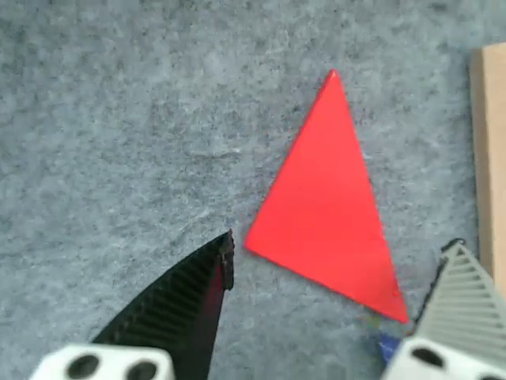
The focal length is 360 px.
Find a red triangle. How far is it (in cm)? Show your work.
Pixel: (317, 225)
Opposite edges: (249, 230), (373, 195)
Span in pixels = √((373 - 249)² + (230 - 195)²) = 129 px
Physical span ≈ 4.4 cm
Depth = focal length · physical span / span in pixels = 360 · 4.4 / 129 = 12.3 cm
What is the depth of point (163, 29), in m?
0.120
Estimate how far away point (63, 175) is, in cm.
13.6
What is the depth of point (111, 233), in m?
0.141
